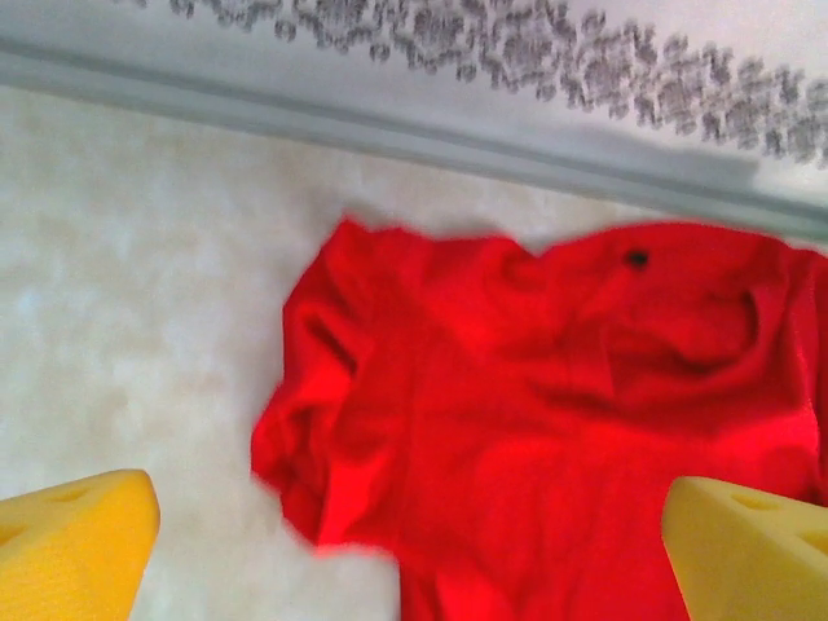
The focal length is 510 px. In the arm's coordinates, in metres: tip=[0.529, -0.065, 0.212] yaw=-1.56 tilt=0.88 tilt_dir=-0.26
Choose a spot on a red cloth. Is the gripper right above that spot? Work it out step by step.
Red cloth: pixel (489, 408)
Where the gripper would land: (299, 510)
Gap right in the picture ≈ 0.108 m
Gap up in the picture ≈ 0.058 m
Picture right, in the arm's axes = (cos(yaw), sin(yaw)) = (cos(-1.56), sin(-1.56)) = (0.011, -1.000)
Picture up, in the arm's axes = (-sin(yaw), cos(yaw)) = (1.000, 0.011)
Move = gap right * picture right + gap up * picture up = 0.108 * (0.011, -1.000) + 0.058 * (1.000, 0.011) = (0.059, -0.107) m
Target = tip + move = (0.529, -0.065) + (0.059, -0.107) = (0.588, -0.172) m
Distance to move = sqrt(0.059^2 + (-0.107)^2) = 0.122 m
Lined up (within 0.02 m)? 0.122 >= 0.02, so no
